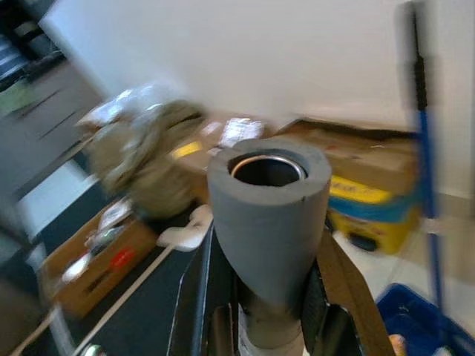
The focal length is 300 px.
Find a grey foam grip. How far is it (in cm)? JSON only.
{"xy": [260, 240], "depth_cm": 6.2}
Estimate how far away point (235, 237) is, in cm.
6.4
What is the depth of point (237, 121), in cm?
126.2
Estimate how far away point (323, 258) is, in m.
0.072
